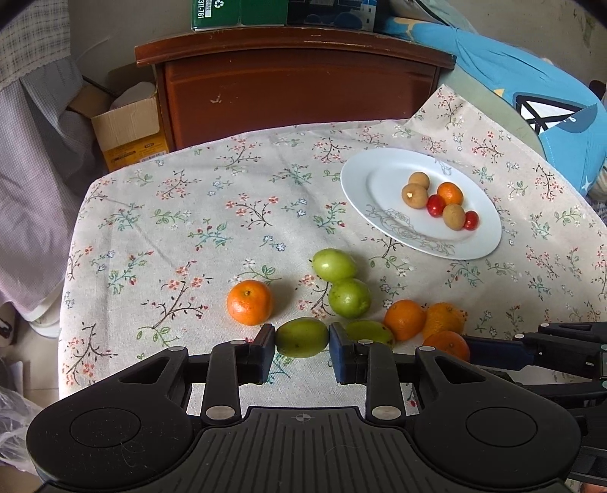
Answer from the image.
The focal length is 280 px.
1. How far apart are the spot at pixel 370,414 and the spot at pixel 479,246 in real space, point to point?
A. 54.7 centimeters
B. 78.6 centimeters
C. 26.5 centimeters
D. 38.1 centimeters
C
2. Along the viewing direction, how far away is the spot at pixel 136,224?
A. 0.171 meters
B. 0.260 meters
B
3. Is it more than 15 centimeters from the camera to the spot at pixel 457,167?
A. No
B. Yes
B
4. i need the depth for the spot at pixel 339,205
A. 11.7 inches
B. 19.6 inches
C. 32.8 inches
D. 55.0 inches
A
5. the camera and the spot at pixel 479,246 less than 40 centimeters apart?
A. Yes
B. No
A
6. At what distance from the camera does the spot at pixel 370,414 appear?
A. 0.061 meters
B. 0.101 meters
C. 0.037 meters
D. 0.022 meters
A
